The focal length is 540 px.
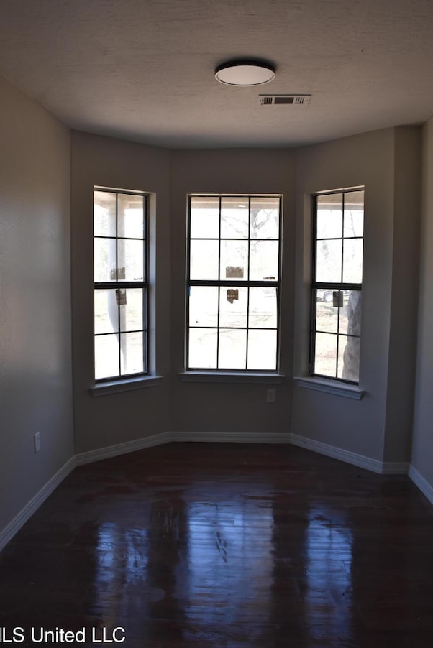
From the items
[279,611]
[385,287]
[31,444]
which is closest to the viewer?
[279,611]

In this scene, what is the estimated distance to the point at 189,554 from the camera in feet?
9.84

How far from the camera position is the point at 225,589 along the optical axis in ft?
8.78

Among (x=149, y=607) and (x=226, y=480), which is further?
(x=226, y=480)

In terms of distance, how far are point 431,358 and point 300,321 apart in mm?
1313

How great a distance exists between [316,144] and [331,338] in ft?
5.48

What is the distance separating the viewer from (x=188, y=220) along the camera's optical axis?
4.90 meters

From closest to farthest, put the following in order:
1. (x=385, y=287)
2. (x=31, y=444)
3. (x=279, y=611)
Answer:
(x=279, y=611) → (x=31, y=444) → (x=385, y=287)

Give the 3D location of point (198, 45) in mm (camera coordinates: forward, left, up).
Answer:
(2627, 86, 1363)

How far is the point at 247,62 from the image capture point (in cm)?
281

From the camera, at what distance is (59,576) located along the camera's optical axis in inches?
109

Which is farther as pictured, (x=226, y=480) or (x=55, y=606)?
(x=226, y=480)

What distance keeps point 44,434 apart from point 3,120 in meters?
2.04

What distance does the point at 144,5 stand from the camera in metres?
2.23

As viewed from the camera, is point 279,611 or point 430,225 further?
point 430,225

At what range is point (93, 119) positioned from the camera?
12.7 ft

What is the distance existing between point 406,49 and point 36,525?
3364mm

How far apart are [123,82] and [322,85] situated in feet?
3.83

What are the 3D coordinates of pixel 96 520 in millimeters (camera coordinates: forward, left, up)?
(3390, 754, -1238)

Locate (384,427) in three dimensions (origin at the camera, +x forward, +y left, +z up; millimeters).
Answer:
(4229, -1316, -808)

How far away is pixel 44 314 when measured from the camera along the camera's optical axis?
12.1 feet

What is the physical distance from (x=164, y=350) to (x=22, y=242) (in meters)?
1.88

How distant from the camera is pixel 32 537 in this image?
3158mm
